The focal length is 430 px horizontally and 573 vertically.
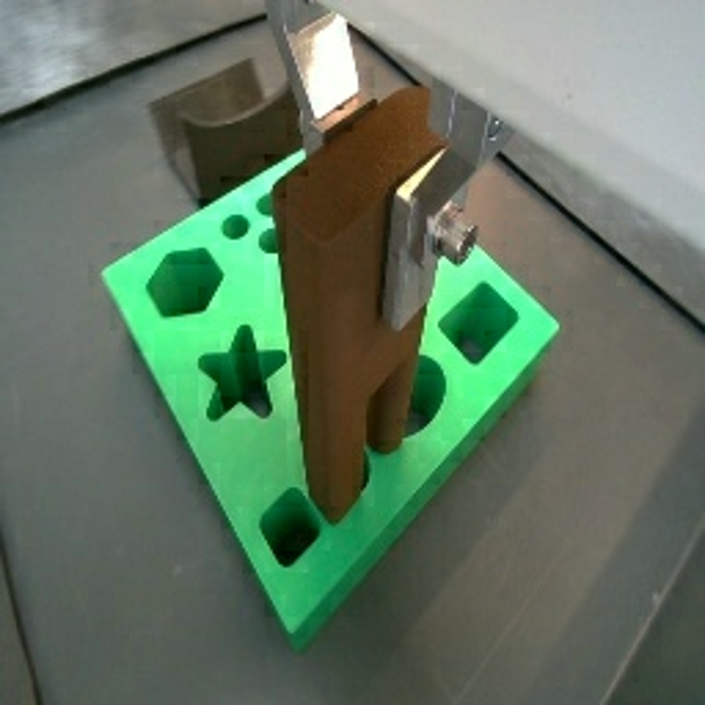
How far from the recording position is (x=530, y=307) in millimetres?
302

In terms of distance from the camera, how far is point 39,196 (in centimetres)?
41.2

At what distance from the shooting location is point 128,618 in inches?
9.87

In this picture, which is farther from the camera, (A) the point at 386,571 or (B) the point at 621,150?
(A) the point at 386,571

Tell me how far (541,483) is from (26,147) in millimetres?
543

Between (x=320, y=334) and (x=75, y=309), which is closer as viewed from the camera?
(x=320, y=334)

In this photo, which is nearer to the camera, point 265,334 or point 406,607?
point 406,607

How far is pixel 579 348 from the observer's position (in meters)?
0.350

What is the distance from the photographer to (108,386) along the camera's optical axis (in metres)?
0.320

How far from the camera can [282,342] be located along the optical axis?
0.281 m

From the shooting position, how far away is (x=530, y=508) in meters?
0.289

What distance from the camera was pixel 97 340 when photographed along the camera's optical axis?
339 mm

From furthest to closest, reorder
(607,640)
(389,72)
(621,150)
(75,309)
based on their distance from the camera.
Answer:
(389,72) > (75,309) > (607,640) > (621,150)

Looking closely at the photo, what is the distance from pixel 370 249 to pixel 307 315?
0.025 metres

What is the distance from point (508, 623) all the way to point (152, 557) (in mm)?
219

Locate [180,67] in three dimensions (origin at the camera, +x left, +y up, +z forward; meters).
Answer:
(0.202, 0.266, 0.526)

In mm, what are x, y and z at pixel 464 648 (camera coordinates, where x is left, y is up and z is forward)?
(-70, -128, 250)

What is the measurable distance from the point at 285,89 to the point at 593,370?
32.4 centimetres

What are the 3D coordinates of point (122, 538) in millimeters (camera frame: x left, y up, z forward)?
(140, -87, 271)

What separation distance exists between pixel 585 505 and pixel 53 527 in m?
0.350

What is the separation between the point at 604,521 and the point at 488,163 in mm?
292

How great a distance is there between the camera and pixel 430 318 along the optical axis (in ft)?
0.969

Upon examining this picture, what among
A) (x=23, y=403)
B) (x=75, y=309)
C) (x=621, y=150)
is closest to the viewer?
(x=621, y=150)
